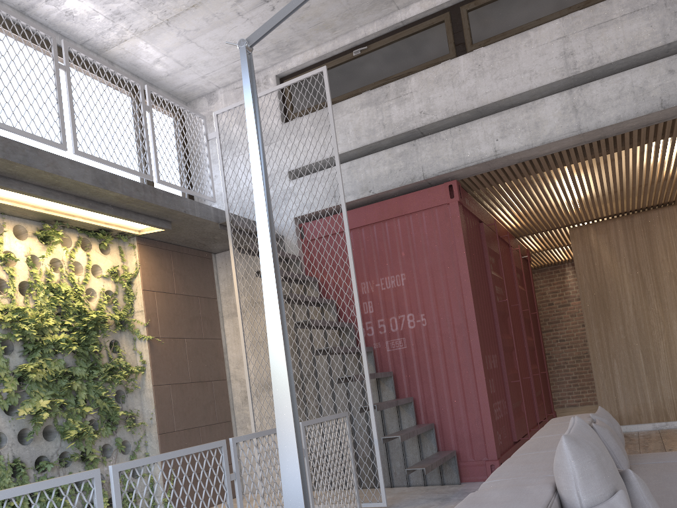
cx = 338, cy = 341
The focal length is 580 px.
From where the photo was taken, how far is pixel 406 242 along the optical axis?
6.25 m

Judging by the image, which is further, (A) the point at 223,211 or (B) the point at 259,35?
(A) the point at 223,211

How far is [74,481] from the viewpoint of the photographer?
2679mm

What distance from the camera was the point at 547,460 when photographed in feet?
8.44

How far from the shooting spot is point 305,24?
20.4ft

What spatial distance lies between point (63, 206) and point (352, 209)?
3101 mm

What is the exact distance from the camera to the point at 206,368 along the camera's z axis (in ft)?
22.2

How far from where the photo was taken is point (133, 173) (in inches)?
199

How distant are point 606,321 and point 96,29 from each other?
7688 millimetres

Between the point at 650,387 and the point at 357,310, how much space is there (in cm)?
556

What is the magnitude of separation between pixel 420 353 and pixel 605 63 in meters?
3.20

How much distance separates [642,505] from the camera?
2118 mm

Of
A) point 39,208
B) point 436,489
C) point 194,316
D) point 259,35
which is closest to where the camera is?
point 259,35

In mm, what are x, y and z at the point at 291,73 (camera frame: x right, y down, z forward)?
(-554, -3178, 6887)

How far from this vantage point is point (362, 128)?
20.9 feet

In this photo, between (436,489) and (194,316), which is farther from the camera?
(194,316)

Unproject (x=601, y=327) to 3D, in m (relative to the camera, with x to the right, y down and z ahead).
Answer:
(4.01, -0.21, 8.82)

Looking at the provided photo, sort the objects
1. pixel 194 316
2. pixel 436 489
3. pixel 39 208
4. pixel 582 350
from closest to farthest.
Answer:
pixel 39 208 → pixel 436 489 → pixel 194 316 → pixel 582 350

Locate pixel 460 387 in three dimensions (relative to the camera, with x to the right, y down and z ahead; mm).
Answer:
(1258, 480, 5979)

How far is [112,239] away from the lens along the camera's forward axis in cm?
587

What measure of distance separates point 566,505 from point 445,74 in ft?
17.1

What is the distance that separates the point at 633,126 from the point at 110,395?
5.49 m

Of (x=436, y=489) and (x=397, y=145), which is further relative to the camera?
(x=397, y=145)
